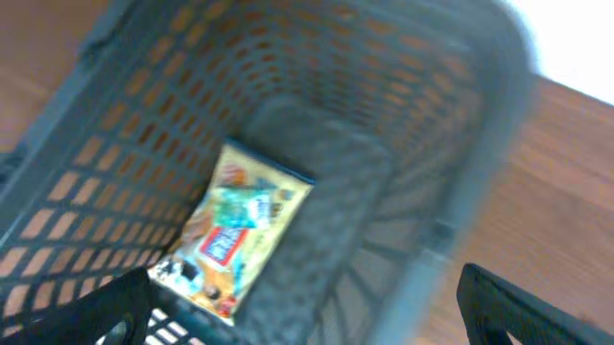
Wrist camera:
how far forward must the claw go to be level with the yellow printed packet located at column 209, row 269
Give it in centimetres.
23.2 centimetres along the approach axis.
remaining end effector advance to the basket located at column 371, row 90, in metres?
The basket located at column 371, row 90: 0.280 metres.
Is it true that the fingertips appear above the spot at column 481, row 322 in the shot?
Yes.
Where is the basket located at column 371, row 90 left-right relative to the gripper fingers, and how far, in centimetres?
It comes to 7.1 centimetres right.
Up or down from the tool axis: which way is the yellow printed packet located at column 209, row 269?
Move down.
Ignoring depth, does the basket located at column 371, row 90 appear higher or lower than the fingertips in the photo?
In the photo, the basket located at column 371, row 90 appears higher than the fingertips.
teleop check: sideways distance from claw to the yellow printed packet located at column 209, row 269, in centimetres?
It comes to 12.6 centimetres left.
